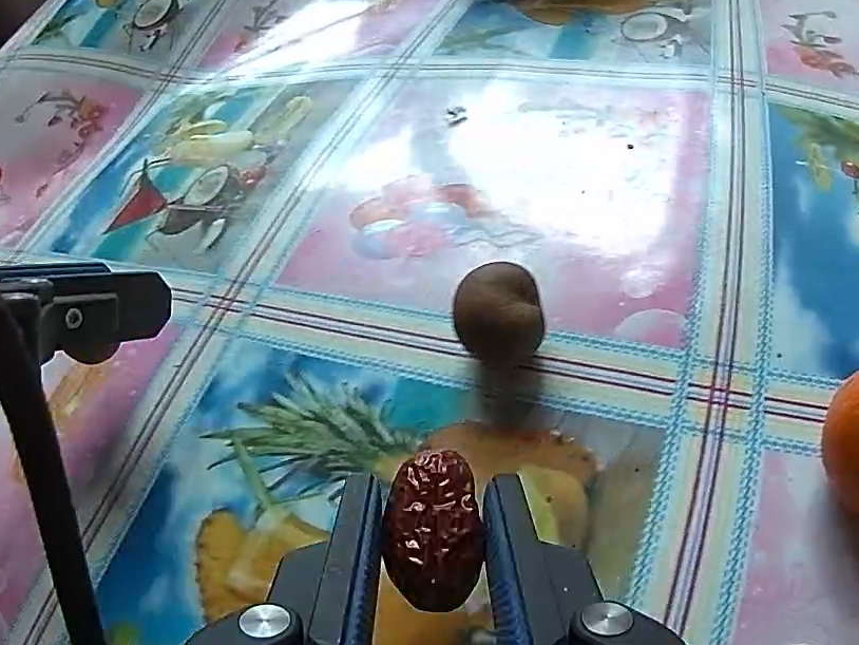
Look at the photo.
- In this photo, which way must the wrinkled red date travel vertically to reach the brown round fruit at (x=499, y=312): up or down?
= up
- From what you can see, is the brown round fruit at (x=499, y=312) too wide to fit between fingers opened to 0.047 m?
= No
